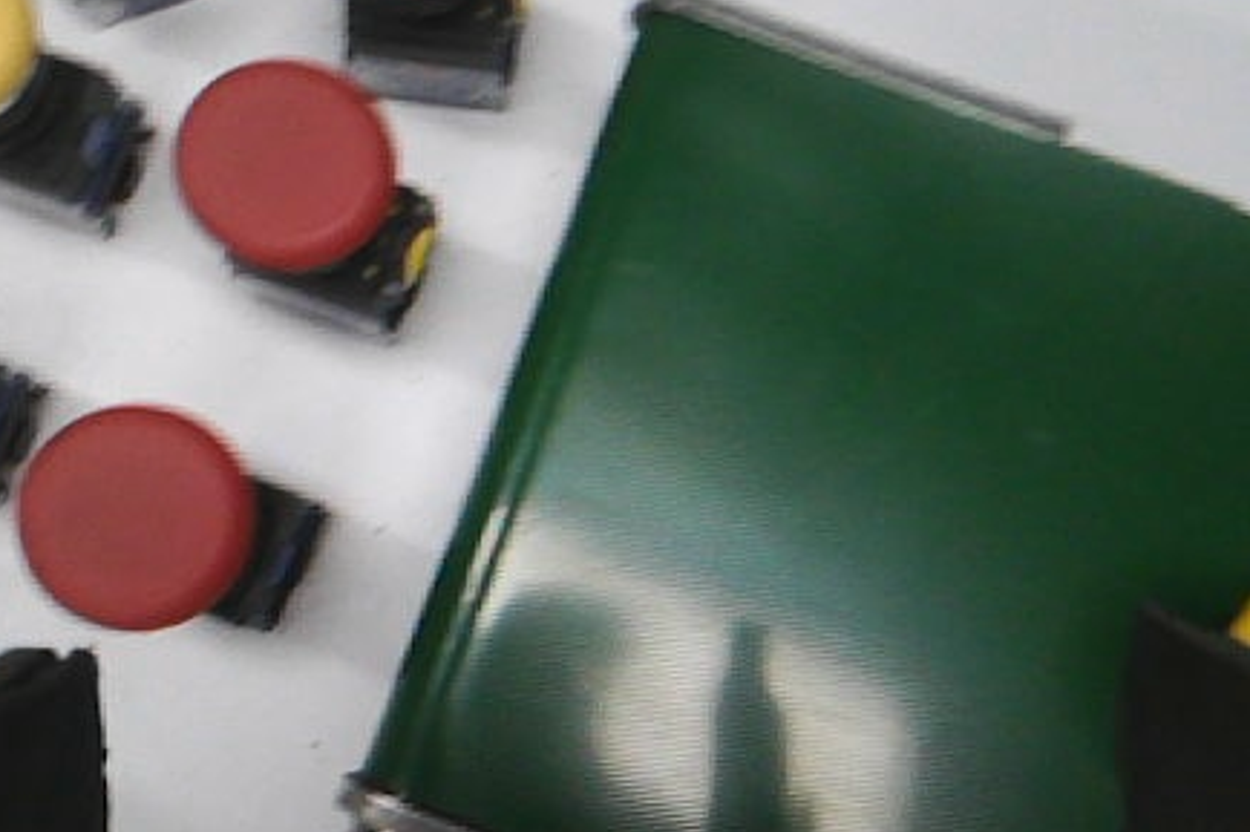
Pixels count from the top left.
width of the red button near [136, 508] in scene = 1.5 in
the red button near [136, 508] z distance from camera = 9.2 in
